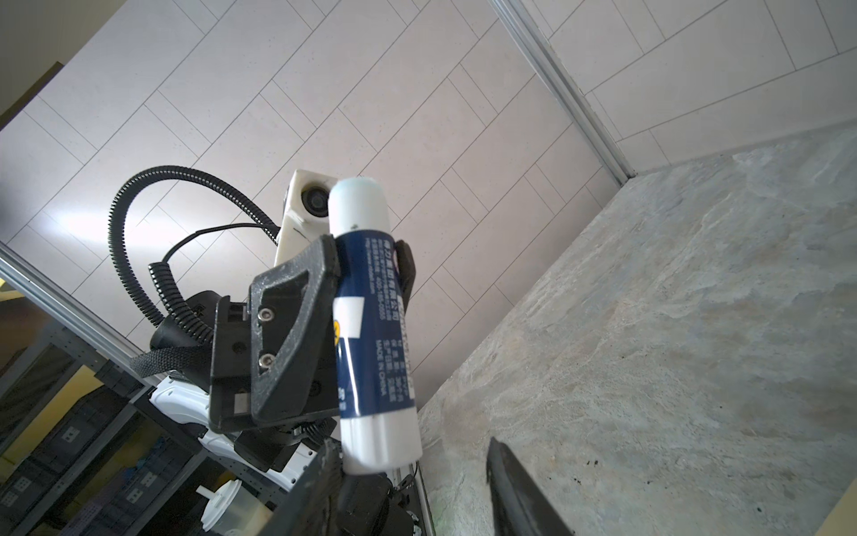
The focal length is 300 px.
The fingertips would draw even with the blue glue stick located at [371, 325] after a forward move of 2.1 cm.
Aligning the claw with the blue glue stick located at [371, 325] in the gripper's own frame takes 1.2 cm left and 3.3 cm up.
